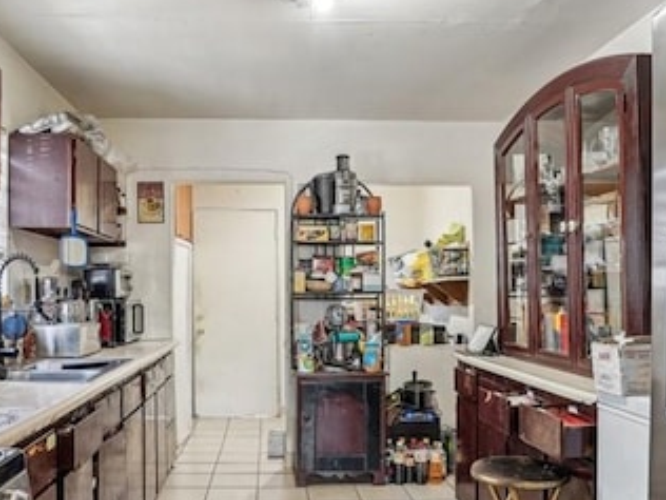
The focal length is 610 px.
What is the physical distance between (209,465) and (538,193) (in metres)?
3.04

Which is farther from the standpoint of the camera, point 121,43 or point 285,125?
point 285,125

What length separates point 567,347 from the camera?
297 cm

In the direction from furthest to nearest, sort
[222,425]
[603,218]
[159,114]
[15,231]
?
1. [222,425]
2. [159,114]
3. [15,231]
4. [603,218]

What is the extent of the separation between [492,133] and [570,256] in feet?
7.22

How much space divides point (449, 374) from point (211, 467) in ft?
6.95

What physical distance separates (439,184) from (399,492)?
2.34 meters

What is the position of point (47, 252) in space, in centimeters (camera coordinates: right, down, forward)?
(-183, 2, 382)

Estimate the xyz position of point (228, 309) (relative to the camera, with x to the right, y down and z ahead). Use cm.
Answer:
(-111, 64, 640)

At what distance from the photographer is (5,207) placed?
10.7 feet

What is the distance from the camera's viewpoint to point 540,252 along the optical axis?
3.36 metres

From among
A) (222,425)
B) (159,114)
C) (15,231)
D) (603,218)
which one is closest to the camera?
(603,218)

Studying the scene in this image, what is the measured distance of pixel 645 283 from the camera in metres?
2.53

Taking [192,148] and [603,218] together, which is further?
[192,148]

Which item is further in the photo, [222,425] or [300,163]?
[222,425]

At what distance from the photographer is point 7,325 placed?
2994mm

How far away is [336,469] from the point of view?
4.09m

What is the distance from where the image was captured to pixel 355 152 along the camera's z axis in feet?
16.0

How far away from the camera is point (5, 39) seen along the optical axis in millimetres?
3267

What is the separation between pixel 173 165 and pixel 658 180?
3.92m

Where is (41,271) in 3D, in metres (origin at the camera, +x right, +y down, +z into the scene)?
(-1.81, 0.13, 3.68)

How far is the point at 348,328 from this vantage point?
435cm

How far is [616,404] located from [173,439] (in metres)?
3.38
